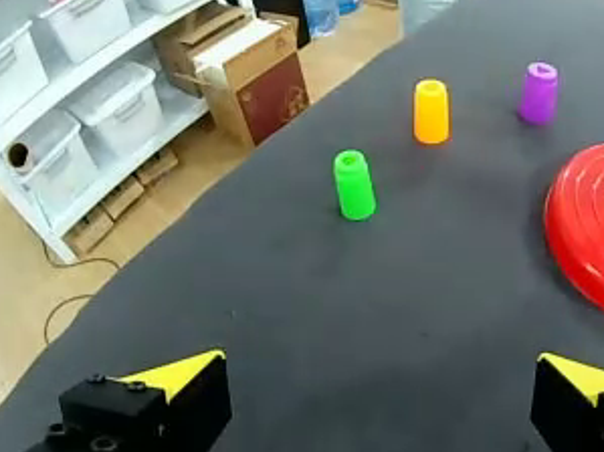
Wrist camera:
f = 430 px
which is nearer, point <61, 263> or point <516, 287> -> point <516, 287>
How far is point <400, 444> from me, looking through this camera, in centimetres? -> about 22.6 cm
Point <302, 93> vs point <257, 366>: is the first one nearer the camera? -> no
